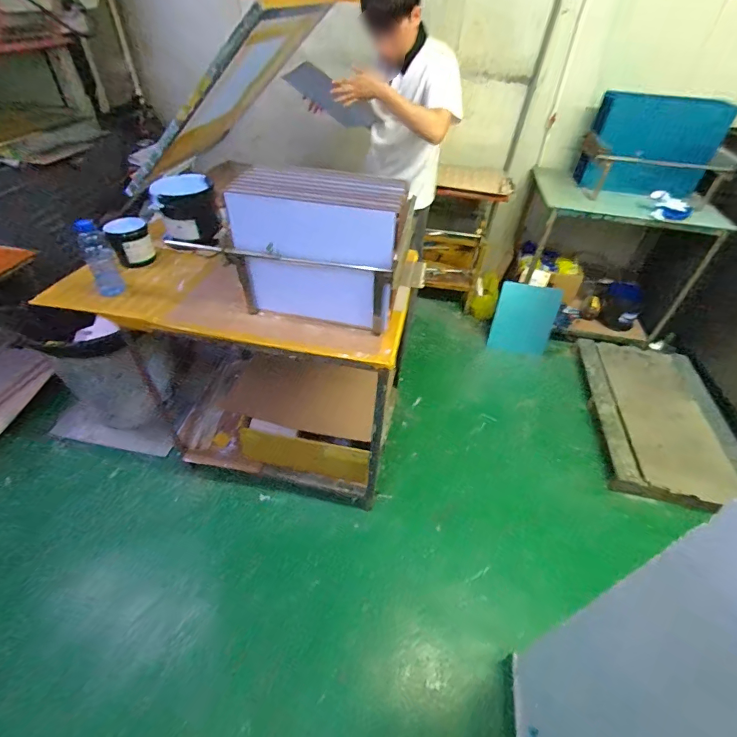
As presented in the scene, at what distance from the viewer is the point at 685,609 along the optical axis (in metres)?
0.572

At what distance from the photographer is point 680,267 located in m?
2.093

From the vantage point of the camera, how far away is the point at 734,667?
0.499 metres

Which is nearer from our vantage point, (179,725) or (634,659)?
(634,659)

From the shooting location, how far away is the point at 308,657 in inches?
49.61

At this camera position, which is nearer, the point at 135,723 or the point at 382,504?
the point at 135,723

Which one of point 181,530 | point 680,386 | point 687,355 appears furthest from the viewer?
point 687,355

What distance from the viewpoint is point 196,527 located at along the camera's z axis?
60.55 inches

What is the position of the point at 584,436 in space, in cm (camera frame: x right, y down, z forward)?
(103.3, 32.5, 190.3)

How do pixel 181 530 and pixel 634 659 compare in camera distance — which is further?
pixel 181 530

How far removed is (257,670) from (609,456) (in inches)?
63.70

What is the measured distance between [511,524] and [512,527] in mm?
13

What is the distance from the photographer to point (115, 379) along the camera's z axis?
1643 mm

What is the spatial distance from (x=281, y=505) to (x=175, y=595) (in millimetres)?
451

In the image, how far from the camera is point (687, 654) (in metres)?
0.564

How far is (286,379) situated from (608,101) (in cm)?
208.0

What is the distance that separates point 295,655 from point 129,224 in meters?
1.451

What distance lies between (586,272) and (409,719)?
91.10 inches

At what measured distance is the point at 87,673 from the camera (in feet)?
3.848

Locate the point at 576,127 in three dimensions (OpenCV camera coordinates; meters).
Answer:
(1.186, -1.377, 2.257)

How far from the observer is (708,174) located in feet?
6.207

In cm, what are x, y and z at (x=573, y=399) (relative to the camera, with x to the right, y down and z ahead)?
(107.9, 16.5, 210.2)

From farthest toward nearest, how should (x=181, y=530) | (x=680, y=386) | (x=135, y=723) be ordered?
1. (x=680, y=386)
2. (x=181, y=530)
3. (x=135, y=723)
